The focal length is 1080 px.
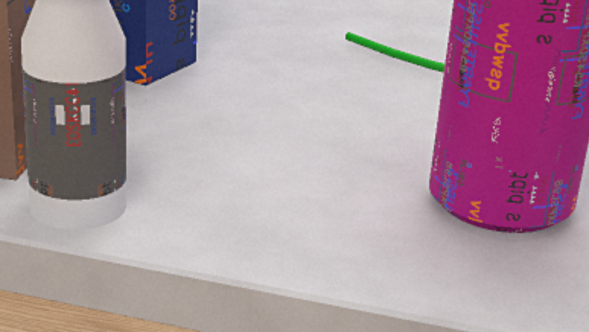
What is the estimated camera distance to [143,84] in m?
0.642

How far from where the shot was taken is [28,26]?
0.455 meters

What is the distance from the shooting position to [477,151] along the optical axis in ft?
1.606

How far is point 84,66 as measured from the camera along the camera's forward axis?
44.9cm

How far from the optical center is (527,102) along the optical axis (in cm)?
47.3

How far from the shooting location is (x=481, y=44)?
47.2cm

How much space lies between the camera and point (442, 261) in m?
0.479

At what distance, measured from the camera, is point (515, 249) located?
1.618 ft
